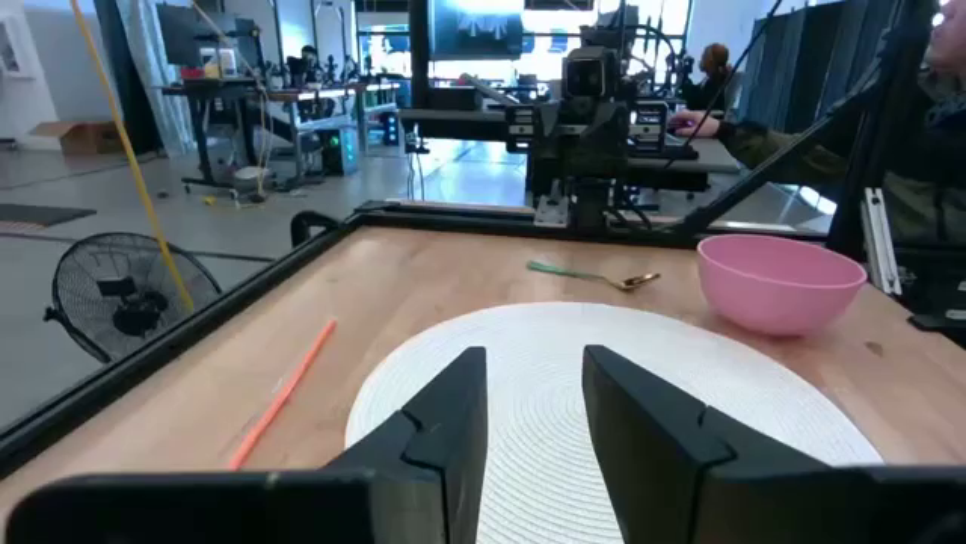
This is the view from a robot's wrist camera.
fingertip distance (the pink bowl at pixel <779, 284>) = 0.41 meters
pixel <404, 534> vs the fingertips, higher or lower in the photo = lower
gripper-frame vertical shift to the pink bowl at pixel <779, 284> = down 0.10 meters
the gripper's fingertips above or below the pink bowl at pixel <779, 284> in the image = below
